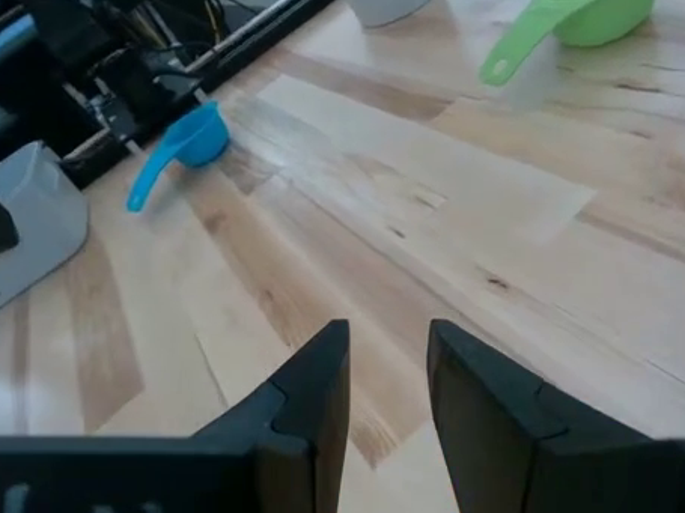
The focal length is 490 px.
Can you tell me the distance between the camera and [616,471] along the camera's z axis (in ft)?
0.143

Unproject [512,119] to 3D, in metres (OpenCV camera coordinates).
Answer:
(0.113, -0.091, 0.321)

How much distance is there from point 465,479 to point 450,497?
0.119 metres

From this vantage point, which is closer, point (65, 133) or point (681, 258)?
point (681, 258)

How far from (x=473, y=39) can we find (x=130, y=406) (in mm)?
390

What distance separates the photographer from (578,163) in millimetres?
269

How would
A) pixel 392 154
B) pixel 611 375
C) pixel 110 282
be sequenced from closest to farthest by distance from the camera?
pixel 611 375, pixel 392 154, pixel 110 282

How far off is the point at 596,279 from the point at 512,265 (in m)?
0.039

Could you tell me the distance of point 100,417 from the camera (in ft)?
1.009

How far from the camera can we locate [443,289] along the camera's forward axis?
25.3cm

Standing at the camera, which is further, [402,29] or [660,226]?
[402,29]

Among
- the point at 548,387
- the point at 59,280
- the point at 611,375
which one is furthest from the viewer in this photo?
the point at 59,280

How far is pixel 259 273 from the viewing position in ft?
1.091

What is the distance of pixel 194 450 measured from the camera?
0.109ft

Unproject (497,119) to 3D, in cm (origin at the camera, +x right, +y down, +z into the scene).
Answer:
(10.5, -9.3, 32.9)

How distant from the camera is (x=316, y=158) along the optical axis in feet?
1.316

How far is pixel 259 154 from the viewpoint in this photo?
1.492 feet

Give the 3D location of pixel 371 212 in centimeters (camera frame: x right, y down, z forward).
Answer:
(1.9, -2.9, 32.3)

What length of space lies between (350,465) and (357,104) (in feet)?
1.047

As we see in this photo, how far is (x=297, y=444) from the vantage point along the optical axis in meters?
0.056

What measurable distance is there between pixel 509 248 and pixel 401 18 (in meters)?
0.369

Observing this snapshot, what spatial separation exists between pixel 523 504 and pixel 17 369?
1.447 ft

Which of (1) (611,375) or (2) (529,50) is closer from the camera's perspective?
(1) (611,375)
